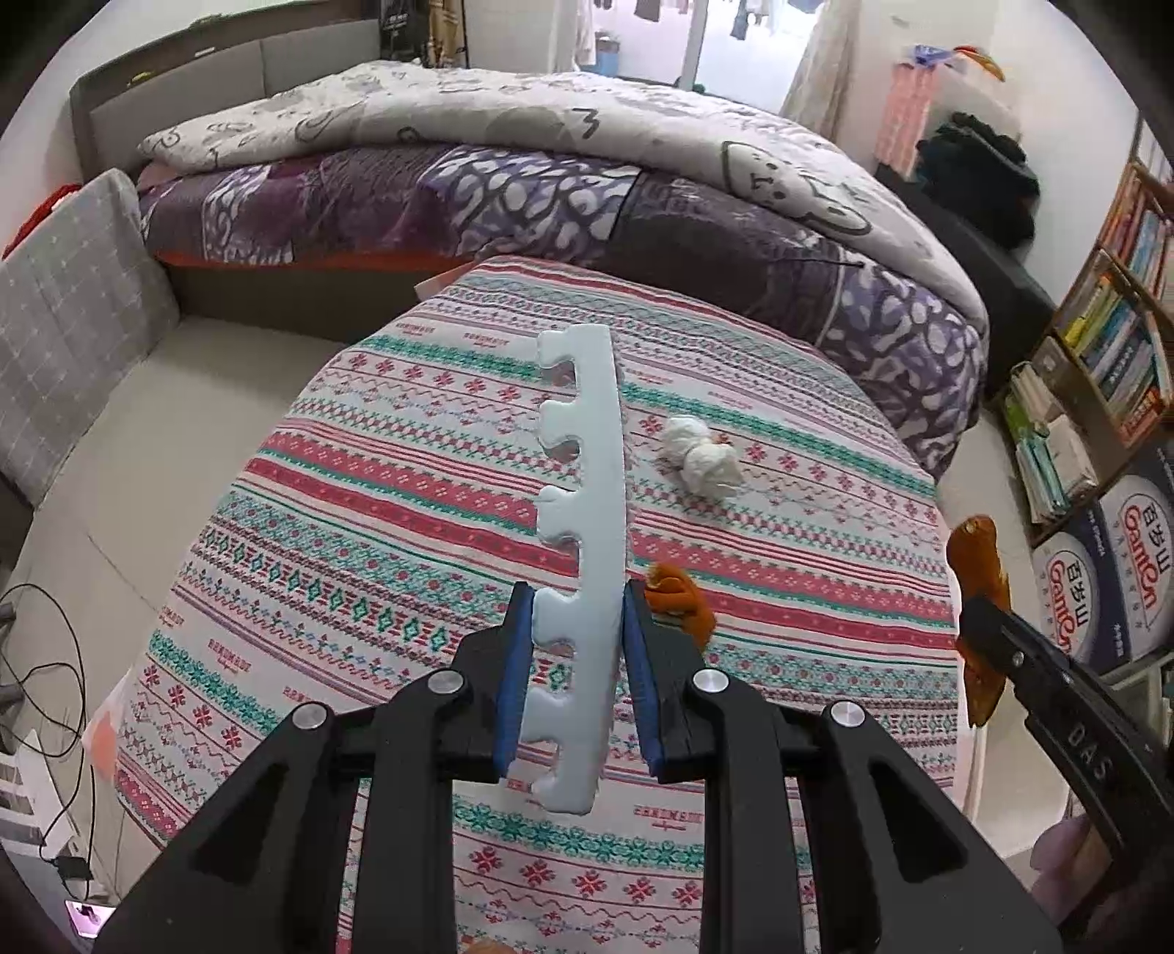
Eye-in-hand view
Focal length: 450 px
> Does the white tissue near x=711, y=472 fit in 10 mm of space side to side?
No.
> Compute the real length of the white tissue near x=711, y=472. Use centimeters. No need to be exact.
7 cm.
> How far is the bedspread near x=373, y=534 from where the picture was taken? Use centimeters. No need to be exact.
27 cm.
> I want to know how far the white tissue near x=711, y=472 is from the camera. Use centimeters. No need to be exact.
29 cm.
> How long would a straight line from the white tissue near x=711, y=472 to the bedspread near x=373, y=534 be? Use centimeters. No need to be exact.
23 cm.
